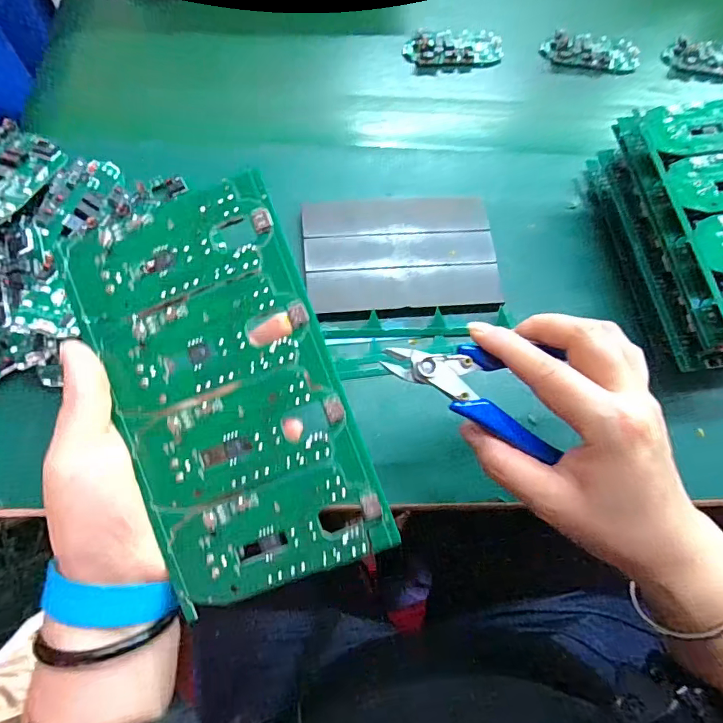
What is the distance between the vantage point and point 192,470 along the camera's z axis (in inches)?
8.63

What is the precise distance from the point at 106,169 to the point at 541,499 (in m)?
0.36

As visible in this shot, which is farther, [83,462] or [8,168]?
[8,168]

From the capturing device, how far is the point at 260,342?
219 mm

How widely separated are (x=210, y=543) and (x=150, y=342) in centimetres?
10.1

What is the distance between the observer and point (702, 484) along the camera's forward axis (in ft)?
3.29

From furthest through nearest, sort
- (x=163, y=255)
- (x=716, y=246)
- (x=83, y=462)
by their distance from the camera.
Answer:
(x=716, y=246)
(x=163, y=255)
(x=83, y=462)

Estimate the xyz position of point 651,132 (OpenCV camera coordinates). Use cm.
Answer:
(20.3, -16.1, 32.2)

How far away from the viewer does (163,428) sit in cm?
22.1

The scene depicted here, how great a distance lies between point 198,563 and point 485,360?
0.17 metres

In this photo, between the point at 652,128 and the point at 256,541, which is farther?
the point at 652,128

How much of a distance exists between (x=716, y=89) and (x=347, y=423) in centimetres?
53.4

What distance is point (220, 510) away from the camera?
219 mm

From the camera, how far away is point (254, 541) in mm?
218

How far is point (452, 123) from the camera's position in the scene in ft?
1.36

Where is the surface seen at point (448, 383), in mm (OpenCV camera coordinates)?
(44, 11, 234)

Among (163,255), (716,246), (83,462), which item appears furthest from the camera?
(716,246)

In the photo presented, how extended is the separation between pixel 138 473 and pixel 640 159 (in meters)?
0.39

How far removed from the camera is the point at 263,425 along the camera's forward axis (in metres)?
0.22

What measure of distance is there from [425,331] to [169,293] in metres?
0.19

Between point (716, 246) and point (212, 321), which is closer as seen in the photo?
point (212, 321)

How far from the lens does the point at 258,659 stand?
0.40 meters

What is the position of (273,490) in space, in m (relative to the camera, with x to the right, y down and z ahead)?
(-0.042, 0.062, 0.219)
